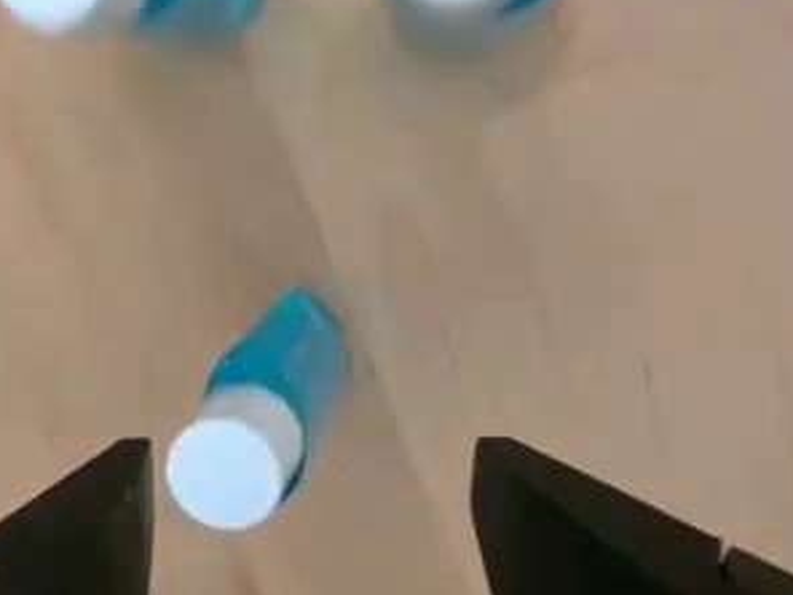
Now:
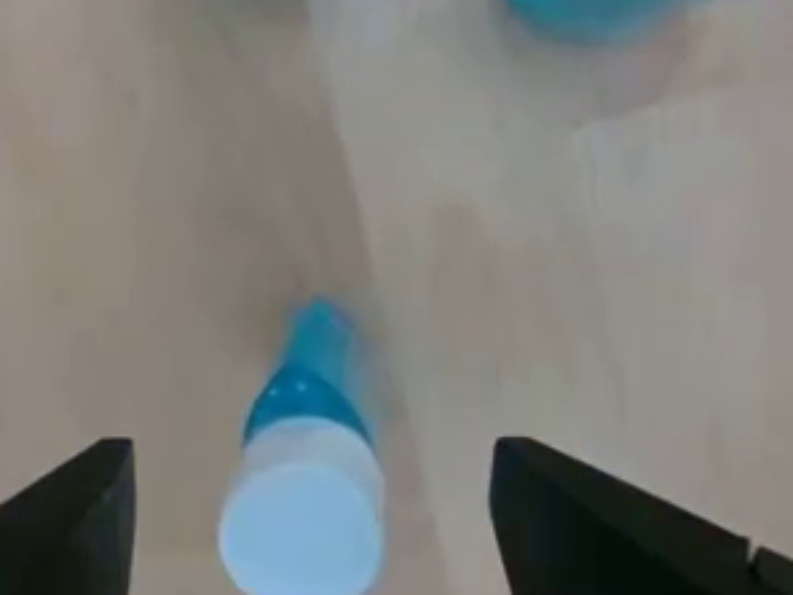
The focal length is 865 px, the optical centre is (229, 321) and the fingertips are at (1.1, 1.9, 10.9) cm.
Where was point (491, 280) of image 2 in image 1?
[431, 256]
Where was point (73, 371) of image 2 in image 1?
[109, 373]
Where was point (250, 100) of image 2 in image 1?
[214, 136]
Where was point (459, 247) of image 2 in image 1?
[401, 234]
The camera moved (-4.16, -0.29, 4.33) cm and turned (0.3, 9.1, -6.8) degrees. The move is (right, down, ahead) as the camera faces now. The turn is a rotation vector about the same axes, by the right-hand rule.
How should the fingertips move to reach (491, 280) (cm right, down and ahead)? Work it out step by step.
Same point in image 1: (431, 256)
Lens distortion: small
With the camera's turn undone = (431, 256) rotated by (-0.3, -9.1, 6.8) degrees = (296, 278)
Shift in x = 296 − 491 = -195 px
Pixels from centre = 296 − 229 = 67 px
Depth = (focal length × move right − pixels from centre × move ahead) ÷ shift = (865 × (-4.16) − 67 × 4.33) ÷ (-195) = (-3598.4 − 290.11) ÷ (-195) = -3888.51 ÷ (-195) = 19.9 cm
Right of the camera = (x − centre x) × depth ÷ focal length = (491 − 229) × 19.9 ÷ 865 = 6.0 cm
Down from the camera = (y − centre y) × depth ÷ focal length = (280 − 321) × 19.9 ÷ 865 = -0.9 cm
Offset = (right, down, depth) − fingertips = (6.0, -0.9, 19.9) − (1.1, 1.9, 10.9) = (4.9, -2.8, 9.0) cm
Between the fingers? no
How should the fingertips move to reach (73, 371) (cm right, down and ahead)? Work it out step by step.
Same point in image 1: (109, 373)
Lens distortion: small
With the camera's turn undone = (109, 373) rotated by (-0.3, -9.1, 6.8) degrees = (-41, 356)
Shift in x = -41 − 73 = -114 px
Pixels from centre = -41 − 229 = -270 px
Depth = (focal length × move right − pixels from centre × move ahead) ÷ shift = (865 × (-4.16) − (-270) × 4.33) ÷ (-114) = (-3598.4 − (-1169.1)) ÷ (-114) = -2429.3 ÷ (-114) = 21.3 cm
Right of the camera = (x − centre x) × depth ÷ focal length = (73 − 229) × 21.3 ÷ 865 = -3.8 cm
Down from the camera = (y − centre y) × depth ÷ focal length = (371 − 321) × 21.3 ÷ 865 = 1.2 cm
Offset = (right, down, depth) − fingertips = (-3.8, 1.2, 21.3) − (1.1, 1.9, 10.9) = (-4.9, -0.7, 10.4) cm
Between the fingers? no
